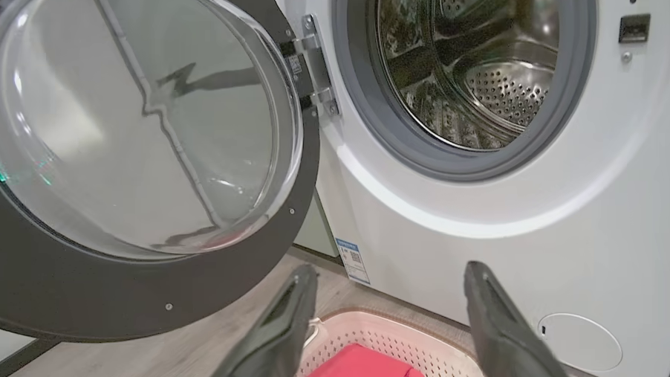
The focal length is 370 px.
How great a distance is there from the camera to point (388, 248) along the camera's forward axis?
0.662 m

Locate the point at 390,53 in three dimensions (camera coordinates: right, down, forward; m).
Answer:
(0.090, -0.215, 0.592)

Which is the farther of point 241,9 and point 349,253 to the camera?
point 349,253

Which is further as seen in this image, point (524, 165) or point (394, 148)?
point (394, 148)

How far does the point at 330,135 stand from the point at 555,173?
0.356m

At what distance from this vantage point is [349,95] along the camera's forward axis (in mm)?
559

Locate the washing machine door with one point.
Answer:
[113, 297]

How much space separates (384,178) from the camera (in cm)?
59.6

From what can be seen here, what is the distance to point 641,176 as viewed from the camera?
309mm

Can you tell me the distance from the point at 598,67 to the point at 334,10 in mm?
332

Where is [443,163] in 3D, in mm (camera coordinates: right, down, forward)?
(154, -35, 504)

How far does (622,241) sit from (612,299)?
91 millimetres

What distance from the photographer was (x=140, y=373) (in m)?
0.780

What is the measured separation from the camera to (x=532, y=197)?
0.423 meters

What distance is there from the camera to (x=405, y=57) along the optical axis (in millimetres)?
638

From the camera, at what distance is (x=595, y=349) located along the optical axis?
0.440 m

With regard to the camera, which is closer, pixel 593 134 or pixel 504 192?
pixel 593 134

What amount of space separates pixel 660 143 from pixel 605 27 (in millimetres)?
114
